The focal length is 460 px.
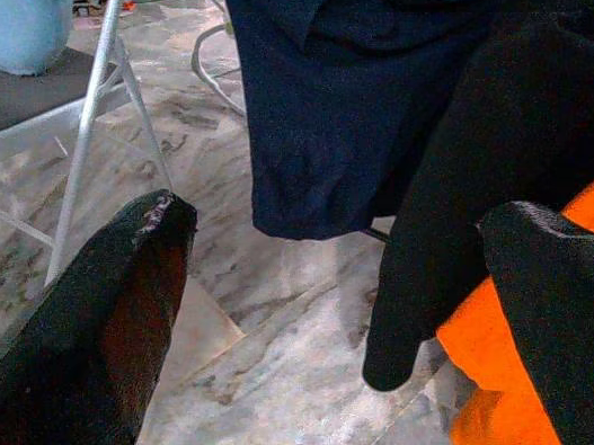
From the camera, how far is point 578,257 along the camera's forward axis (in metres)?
0.072

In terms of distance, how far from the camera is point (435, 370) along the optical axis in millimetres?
888

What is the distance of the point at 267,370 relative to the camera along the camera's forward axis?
85.6cm

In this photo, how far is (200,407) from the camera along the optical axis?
2.620ft

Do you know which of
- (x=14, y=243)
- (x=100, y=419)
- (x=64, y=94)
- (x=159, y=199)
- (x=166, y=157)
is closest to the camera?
(x=100, y=419)

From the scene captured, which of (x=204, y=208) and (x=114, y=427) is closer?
(x=114, y=427)

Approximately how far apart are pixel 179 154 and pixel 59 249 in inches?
21.59

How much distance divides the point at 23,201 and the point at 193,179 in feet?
1.320

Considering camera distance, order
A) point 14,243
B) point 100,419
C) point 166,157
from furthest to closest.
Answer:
1. point 166,157
2. point 14,243
3. point 100,419

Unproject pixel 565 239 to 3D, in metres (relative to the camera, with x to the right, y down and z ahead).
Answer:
(0.045, 0.003, 0.077)

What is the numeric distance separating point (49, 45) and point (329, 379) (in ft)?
2.440

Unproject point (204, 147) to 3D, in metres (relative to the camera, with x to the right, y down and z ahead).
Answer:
(-0.268, -0.220, 1.335)

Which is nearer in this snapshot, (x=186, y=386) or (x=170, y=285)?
(x=170, y=285)

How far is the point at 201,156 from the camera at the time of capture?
1.306 m

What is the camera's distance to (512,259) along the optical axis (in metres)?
0.090

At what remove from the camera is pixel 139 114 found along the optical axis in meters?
0.861

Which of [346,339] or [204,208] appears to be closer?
[346,339]

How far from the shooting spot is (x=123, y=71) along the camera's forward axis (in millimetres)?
785

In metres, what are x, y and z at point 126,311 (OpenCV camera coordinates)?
(-0.024, 0.013, 0.067)

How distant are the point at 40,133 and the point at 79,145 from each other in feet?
0.220

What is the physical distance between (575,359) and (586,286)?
0.040ft

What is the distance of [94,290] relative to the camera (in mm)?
65

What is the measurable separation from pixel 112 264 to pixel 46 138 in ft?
2.475
